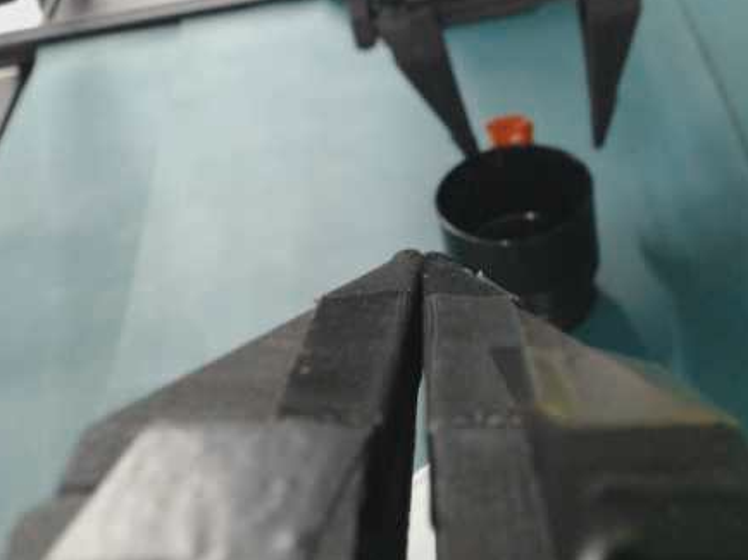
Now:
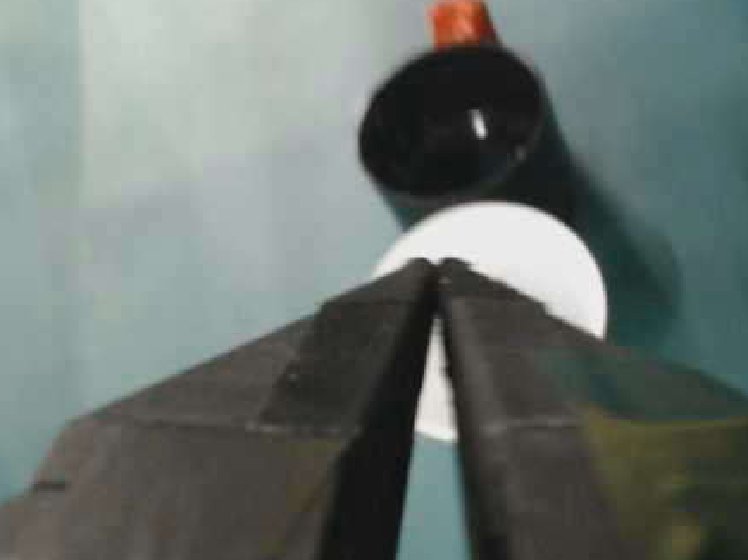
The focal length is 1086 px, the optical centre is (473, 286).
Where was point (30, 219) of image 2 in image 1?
[47, 384]
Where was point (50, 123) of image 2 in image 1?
[89, 301]
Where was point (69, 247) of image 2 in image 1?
[79, 417]
